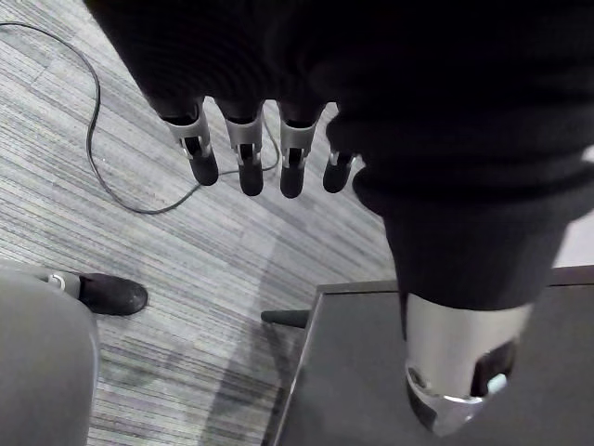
[request] For this image, is the spot at (243, 311) less than 40 cm away from the camera?
[reply] Nope
[request] please estimate depth for the spot at (318, 316)
I need it in cm.
[reply] 43.3 cm
[request] The spot at (578, 407) and the spot at (214, 210): which is further from the camera?
[reply] The spot at (214, 210)
[request] Give the depth of the spot at (205, 230) relative to the camera. I need it in cm.
[reply] 62.2 cm
[request] which of the spot at (376, 380) and the spot at (61, 173) does the camera see from farther away
[reply] The spot at (61, 173)
[request] How distant is the spot at (578, 407) from the spot at (61, 173) (cm)?
[reply] 73.7 cm
[request] How far from the spot at (243, 311) is the spot at (214, 210) (cm)?
[reply] 24.1 cm
[request] The spot at (205, 230) and the spot at (376, 380): distance (cm)?
[reply] 46.1 cm
